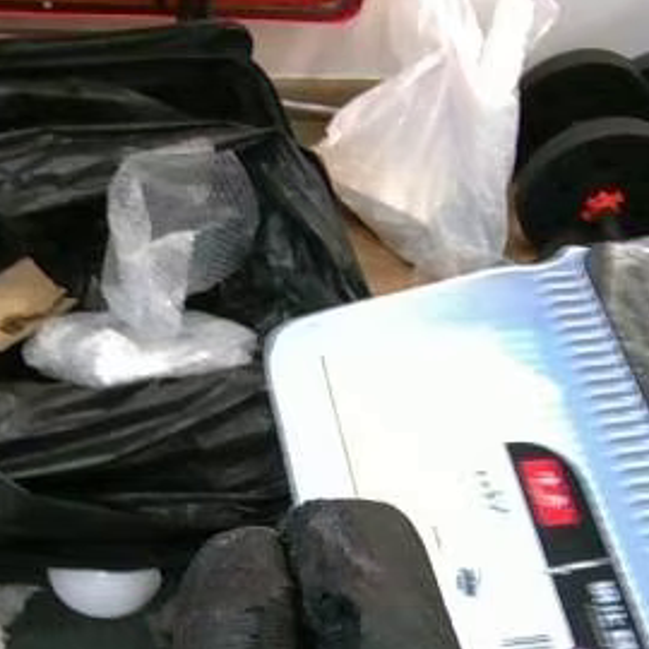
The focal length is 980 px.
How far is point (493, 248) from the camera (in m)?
1.20
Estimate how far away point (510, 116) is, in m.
1.14
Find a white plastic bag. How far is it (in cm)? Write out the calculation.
Position in the image: (414, 152)
Edge pixels: (394, 251), (474, 12)
Span in pixels = √((474 - 394)² + (251 - 12)²) = 252 px
Actual span ≈ 29.6 cm
Distance = focal length × actual span / span in pixels = 980 × 29.6 / 252 = 115.1 cm
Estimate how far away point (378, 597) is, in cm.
7.3
